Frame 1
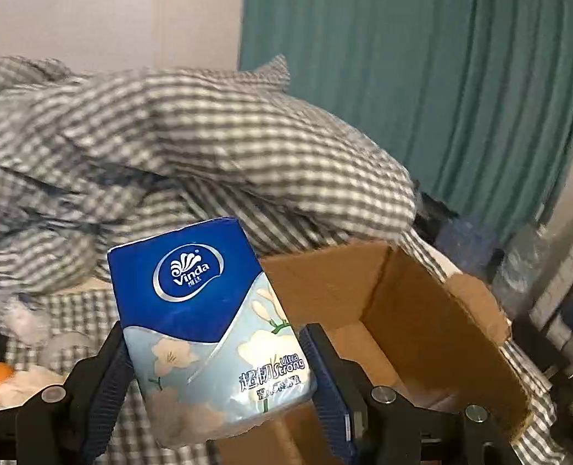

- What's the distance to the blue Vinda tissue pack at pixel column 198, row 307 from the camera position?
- approximately 9.9 cm
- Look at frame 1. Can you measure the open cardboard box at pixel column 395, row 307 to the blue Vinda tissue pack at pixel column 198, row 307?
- approximately 38.7 cm
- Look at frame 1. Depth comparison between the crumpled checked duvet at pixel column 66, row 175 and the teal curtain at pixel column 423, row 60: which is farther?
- the teal curtain
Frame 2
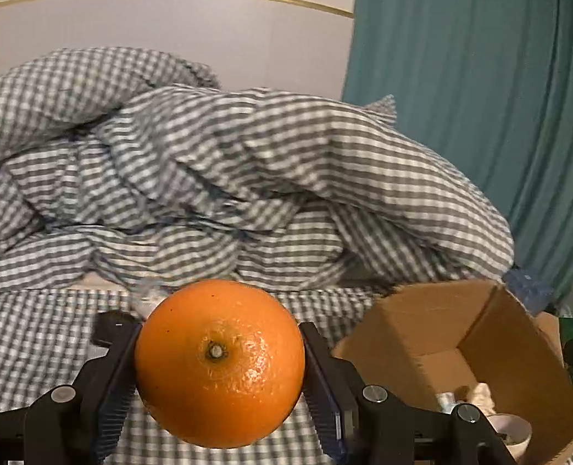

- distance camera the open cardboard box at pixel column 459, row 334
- approximately 50.2 cm
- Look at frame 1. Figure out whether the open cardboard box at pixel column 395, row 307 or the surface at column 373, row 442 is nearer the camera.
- the surface at column 373, row 442
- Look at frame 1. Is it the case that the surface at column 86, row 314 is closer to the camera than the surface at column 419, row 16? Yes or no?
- yes
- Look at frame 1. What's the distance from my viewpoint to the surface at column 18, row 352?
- approximately 34.0 cm
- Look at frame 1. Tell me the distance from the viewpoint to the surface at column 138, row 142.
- approximately 39.1 cm
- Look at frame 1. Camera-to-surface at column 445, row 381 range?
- approximately 35.2 cm
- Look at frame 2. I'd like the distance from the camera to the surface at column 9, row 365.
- approximately 32.7 cm
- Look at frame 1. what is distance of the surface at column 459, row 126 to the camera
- approximately 207.2 cm
